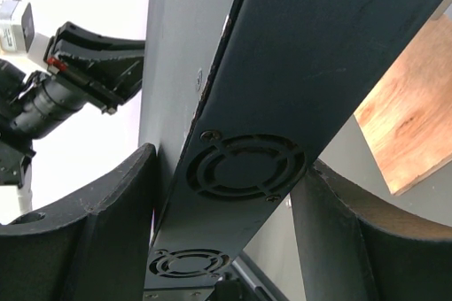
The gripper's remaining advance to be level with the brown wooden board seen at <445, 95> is 15 cm.
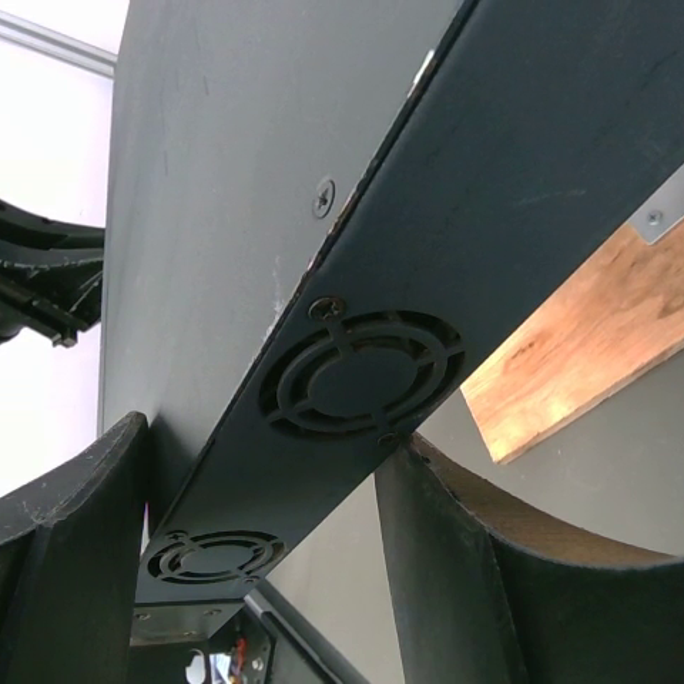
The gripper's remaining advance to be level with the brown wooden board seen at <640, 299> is 16 cm.
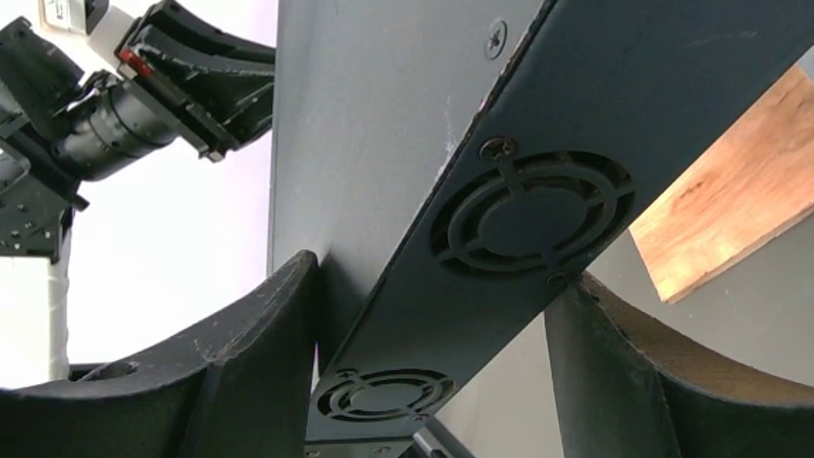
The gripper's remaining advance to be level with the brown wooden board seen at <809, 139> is 16 cm.
